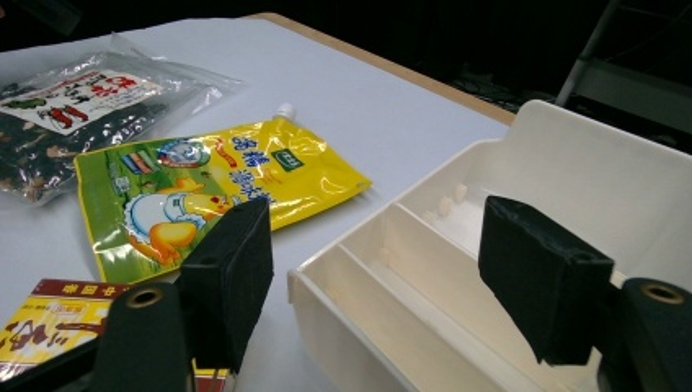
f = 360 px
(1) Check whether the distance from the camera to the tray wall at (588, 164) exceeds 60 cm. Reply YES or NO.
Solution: NO
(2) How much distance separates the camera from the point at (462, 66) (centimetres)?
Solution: about 206.8 cm
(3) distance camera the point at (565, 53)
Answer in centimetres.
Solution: about 177.8 cm
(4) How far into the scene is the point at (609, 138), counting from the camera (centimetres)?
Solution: about 23.8 cm
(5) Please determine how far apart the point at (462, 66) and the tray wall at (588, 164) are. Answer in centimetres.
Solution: about 202.5 cm
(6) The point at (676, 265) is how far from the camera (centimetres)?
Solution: about 21.6 cm
